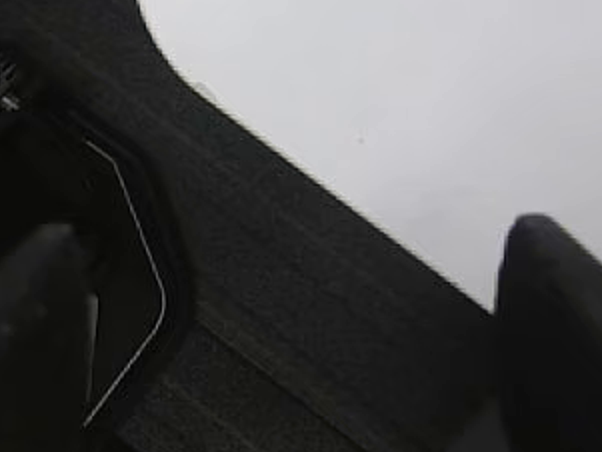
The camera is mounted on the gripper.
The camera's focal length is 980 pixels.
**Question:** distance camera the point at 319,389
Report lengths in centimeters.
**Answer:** 99.1 cm.

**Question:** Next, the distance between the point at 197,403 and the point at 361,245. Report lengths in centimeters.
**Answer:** 22.1 cm.

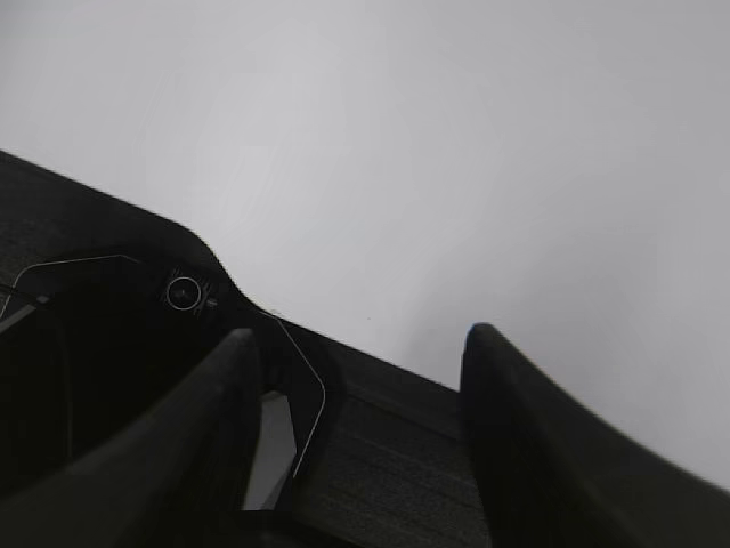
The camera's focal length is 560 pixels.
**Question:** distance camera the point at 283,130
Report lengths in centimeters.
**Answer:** 28.2 cm.

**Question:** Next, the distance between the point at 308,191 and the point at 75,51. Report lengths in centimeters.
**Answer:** 13.7 cm.

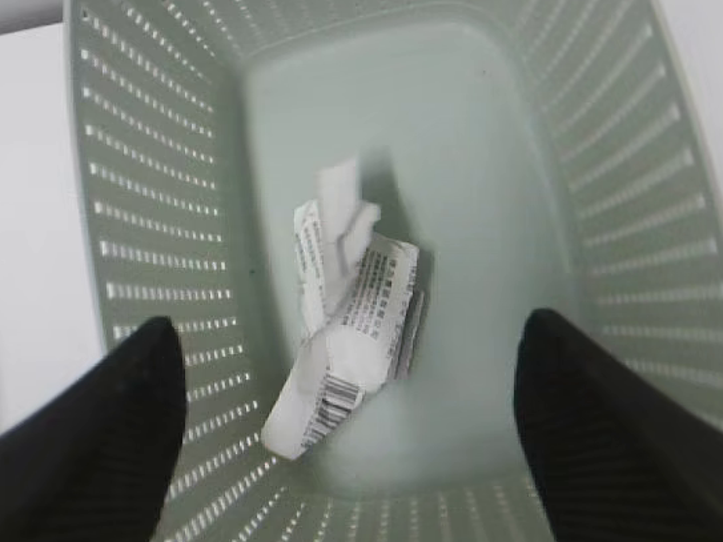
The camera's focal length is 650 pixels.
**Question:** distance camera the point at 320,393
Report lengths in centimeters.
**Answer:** 24.1 cm.

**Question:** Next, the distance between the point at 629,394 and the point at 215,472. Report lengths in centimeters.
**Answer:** 14.5 cm.

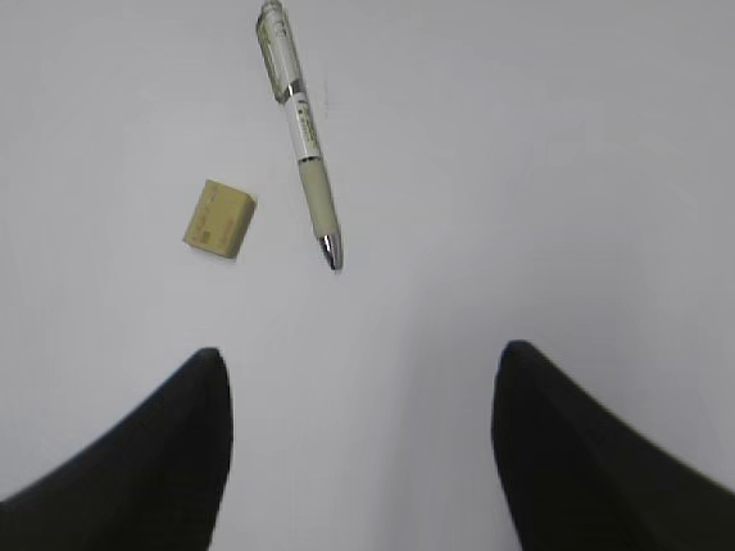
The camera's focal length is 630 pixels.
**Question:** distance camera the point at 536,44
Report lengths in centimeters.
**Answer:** 31.9 cm.

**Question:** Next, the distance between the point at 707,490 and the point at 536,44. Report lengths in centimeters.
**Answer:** 28.7 cm.

